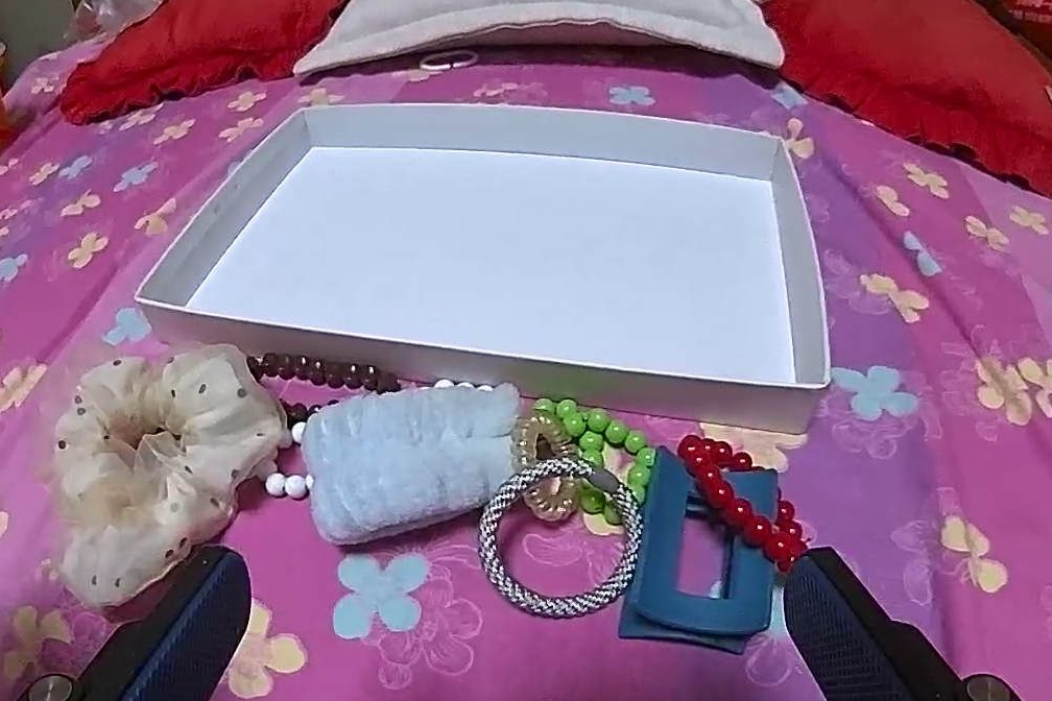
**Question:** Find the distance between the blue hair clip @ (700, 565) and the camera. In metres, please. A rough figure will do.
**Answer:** 0.22 metres from the camera.

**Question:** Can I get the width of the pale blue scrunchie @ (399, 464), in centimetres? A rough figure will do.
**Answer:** The pale blue scrunchie @ (399, 464): about 5 centimetres.

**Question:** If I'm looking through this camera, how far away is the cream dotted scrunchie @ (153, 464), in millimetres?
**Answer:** Around 231 millimetres.

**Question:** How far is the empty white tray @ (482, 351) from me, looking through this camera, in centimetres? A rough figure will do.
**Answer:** Roughly 26 centimetres.

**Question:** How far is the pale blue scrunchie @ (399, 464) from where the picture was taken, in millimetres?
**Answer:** About 215 millimetres.

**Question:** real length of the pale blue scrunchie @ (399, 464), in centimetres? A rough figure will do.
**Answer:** Around 7 centimetres long.

